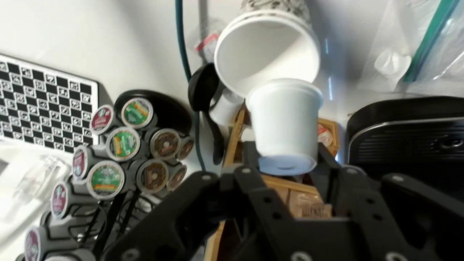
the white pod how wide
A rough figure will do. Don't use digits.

thirty-nine millimetres

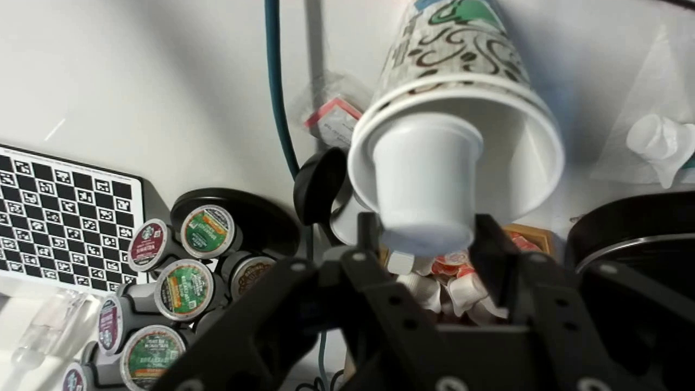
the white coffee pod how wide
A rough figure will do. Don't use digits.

forty millimetres

